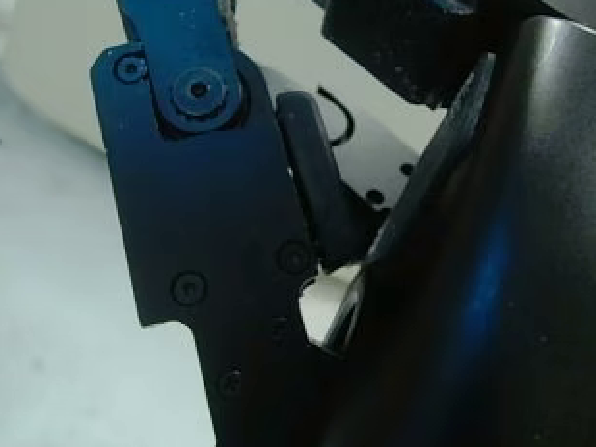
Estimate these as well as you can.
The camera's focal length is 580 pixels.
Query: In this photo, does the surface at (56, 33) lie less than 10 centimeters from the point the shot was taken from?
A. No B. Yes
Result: A
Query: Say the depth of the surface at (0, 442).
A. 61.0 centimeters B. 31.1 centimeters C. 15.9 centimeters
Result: C
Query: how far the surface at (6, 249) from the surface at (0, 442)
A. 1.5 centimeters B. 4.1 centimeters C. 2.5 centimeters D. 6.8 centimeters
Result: D
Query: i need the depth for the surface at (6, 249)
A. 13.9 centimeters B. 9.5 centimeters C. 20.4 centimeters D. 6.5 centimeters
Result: C
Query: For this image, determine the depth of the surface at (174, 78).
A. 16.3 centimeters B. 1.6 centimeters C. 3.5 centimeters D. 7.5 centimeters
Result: D
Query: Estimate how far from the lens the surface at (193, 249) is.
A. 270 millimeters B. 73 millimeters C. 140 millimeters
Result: B
